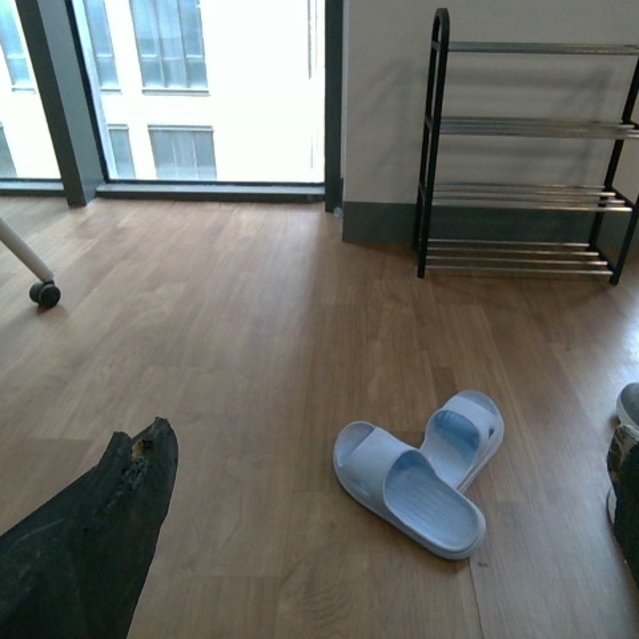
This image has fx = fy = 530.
> Sliding the castor wheel toward the pale blue rubber slide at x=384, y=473? Push it left or right, as the camera sees it?
1) left
2) right
2) right
> If the castor wheel is struck on the side facing away from the pale blue rubber slide, which way does it get knocked from the camera's view, right or left?
1) left
2) right
2) right
> Considering only the castor wheel and the pale blue rubber slide, is the pale blue rubber slide in the foreground or the background?
1) the foreground
2) the background
1) the foreground
> Would the castor wheel need a longer hook than the pale blue rubber slide to pull it in to the camera?
1) no
2) yes
2) yes
